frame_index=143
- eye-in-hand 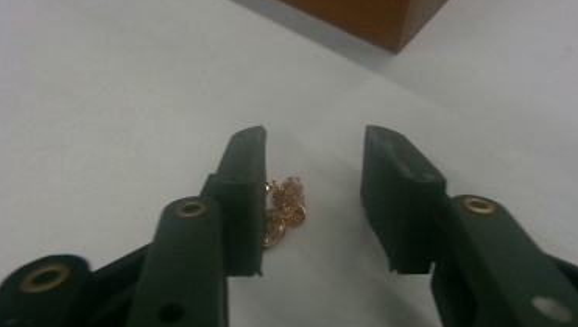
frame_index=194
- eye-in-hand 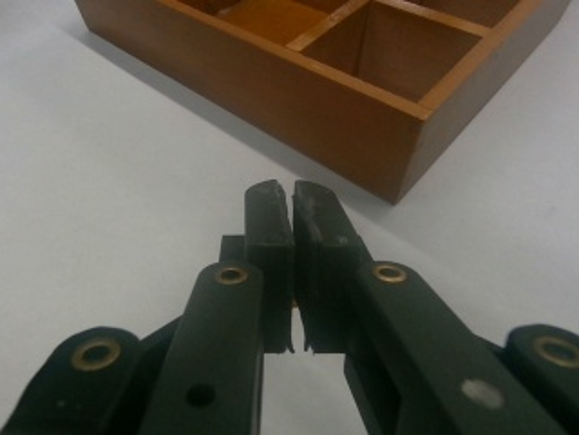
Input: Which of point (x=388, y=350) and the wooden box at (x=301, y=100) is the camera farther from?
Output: the wooden box at (x=301, y=100)
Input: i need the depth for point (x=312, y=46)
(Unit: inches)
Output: 6.7 inches
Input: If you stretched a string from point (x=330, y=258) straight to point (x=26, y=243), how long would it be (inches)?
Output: 6.2 inches
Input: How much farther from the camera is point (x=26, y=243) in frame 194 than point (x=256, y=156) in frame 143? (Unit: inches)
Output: 3.3 inches
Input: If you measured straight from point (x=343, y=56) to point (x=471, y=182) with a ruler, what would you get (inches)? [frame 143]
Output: 2.8 inches
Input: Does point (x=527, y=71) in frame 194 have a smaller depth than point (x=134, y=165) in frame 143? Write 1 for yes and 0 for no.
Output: 0
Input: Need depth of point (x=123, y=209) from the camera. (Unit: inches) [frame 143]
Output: 4.5 inches
